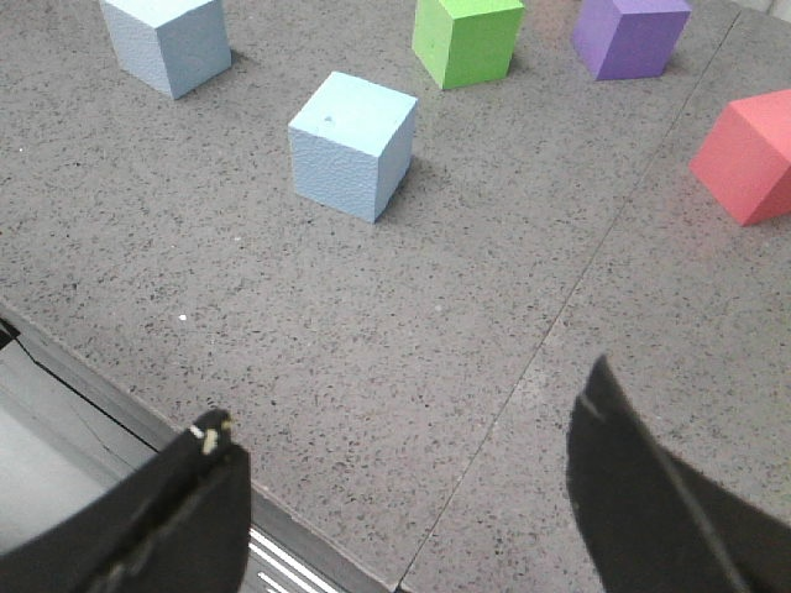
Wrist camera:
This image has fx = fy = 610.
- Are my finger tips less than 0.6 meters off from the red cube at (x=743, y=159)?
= yes
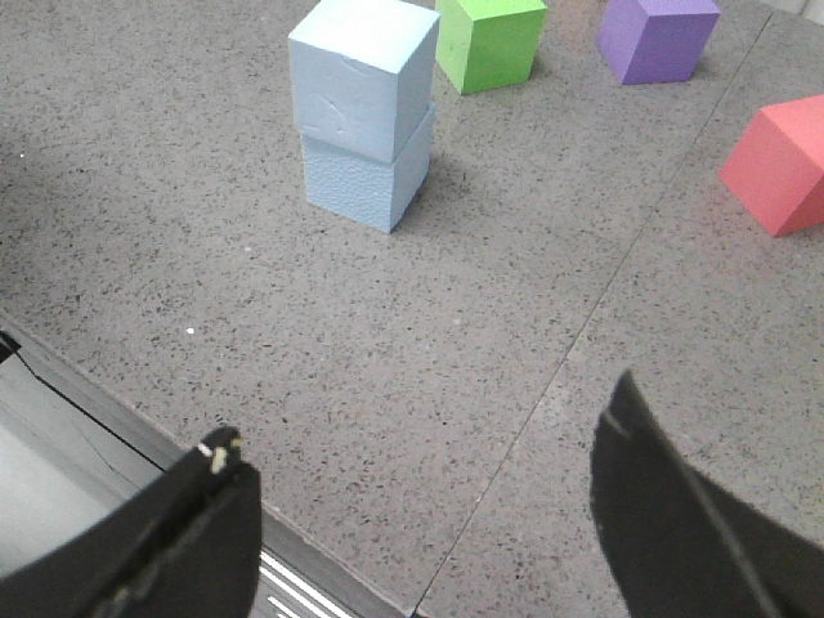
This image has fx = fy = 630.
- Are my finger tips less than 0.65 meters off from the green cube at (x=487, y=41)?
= yes
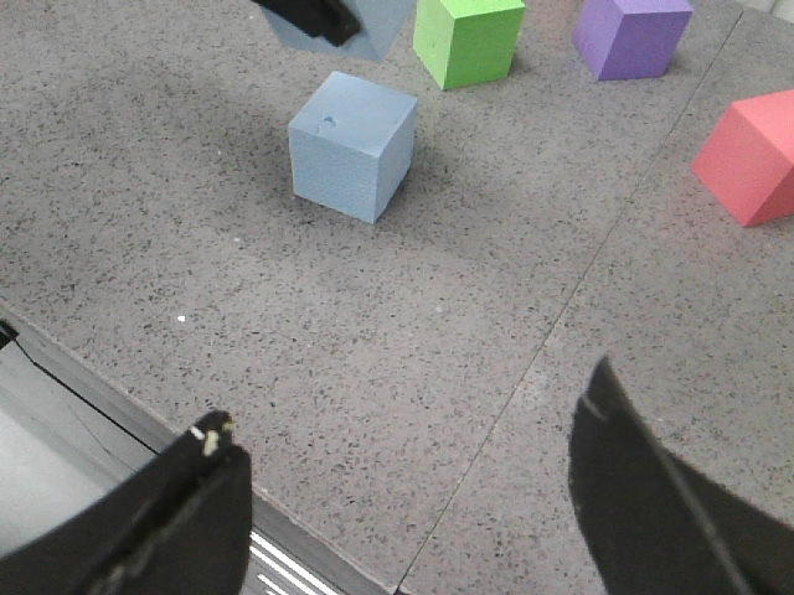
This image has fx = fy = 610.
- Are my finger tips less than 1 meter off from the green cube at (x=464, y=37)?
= yes
